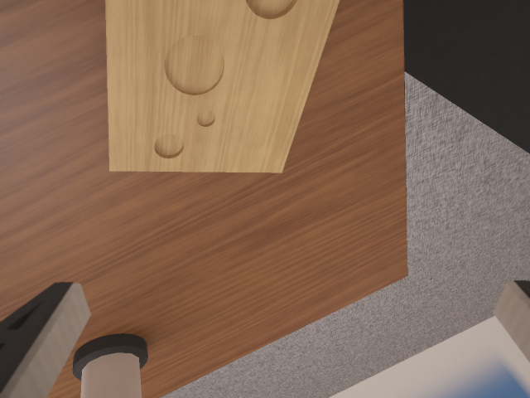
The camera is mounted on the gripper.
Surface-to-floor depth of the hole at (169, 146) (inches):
0.2 in
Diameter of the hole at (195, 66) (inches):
1.7 in
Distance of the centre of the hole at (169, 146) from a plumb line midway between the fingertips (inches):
3.4 in
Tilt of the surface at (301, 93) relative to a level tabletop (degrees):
0°
